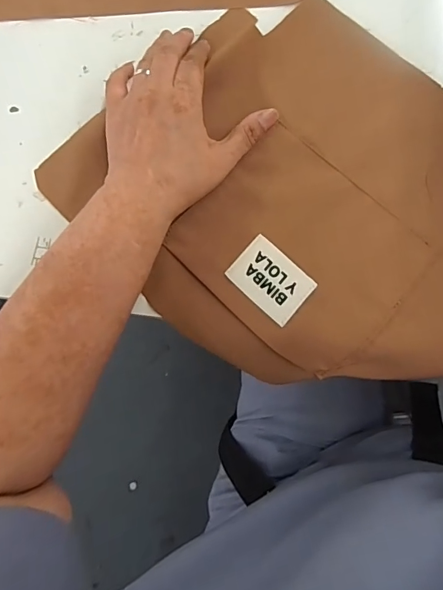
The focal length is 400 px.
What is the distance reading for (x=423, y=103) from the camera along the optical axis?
28.7 cm

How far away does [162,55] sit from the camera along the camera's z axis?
0.29 meters

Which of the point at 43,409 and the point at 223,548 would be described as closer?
the point at 223,548

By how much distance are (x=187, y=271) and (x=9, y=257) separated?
0.15m

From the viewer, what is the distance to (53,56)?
1.121 feet

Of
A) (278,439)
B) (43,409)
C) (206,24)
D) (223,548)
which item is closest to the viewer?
(223,548)

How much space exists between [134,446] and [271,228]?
36.42 inches

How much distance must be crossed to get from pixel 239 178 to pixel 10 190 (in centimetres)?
18.8

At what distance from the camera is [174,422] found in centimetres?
113.9

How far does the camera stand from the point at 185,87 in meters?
0.28

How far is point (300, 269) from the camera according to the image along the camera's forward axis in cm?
30.0

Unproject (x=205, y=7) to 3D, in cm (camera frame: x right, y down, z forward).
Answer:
(-1.7, -26.2, 32.0)

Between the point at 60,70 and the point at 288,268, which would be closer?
the point at 288,268

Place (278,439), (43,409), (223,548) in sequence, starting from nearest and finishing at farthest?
(223,548), (43,409), (278,439)

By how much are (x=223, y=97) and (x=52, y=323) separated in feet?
0.67

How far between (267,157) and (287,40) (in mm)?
108

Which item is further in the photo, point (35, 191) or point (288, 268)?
point (35, 191)

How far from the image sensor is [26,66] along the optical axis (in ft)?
1.13

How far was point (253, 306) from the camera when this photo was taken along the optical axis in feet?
1.00

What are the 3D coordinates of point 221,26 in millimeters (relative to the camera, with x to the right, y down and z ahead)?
(-1, -237, 312)

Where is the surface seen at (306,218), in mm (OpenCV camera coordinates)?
(67, -61, 299)

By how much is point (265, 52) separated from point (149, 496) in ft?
3.45

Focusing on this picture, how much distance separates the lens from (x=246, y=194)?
308mm
